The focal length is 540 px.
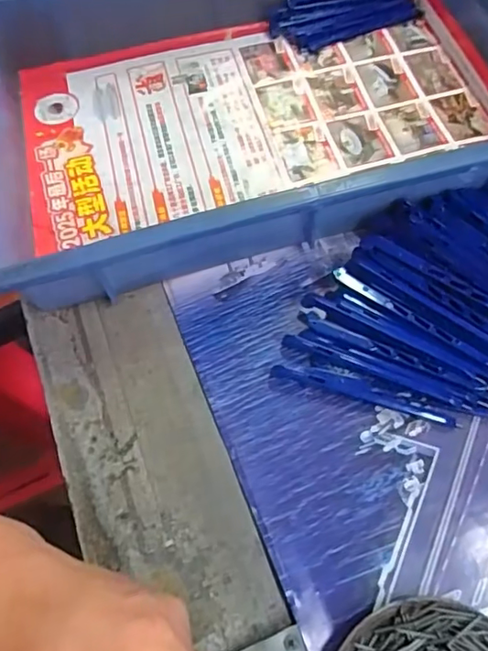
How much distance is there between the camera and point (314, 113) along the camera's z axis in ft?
1.510

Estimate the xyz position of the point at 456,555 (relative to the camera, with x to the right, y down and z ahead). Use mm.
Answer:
(124, 133, 324)

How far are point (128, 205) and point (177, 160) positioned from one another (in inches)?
2.26

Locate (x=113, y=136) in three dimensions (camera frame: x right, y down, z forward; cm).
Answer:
(-11.5, -16.7, 46.4)

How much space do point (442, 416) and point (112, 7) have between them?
445mm

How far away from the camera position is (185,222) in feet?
1.086

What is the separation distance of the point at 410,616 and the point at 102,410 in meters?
0.220

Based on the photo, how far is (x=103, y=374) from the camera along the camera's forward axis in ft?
1.247

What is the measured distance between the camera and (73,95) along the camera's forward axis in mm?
485

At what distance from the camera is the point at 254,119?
46.2cm

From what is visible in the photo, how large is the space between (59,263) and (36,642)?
19.4 centimetres

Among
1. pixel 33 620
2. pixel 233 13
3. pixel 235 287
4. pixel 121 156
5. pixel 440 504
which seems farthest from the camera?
pixel 233 13

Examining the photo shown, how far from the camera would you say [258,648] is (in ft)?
1.008

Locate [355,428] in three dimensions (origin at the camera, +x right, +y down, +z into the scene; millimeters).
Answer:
(73, 66, 355)

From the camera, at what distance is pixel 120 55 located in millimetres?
500

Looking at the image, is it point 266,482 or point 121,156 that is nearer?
point 266,482

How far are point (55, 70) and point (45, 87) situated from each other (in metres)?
0.023

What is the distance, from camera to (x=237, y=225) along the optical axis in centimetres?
33.9

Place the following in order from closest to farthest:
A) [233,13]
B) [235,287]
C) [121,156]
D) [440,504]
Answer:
[440,504], [235,287], [121,156], [233,13]

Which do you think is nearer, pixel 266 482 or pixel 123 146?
pixel 266 482

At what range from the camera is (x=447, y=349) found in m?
0.351

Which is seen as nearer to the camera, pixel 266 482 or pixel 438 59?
pixel 266 482

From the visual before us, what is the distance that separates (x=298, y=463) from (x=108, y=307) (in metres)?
0.176
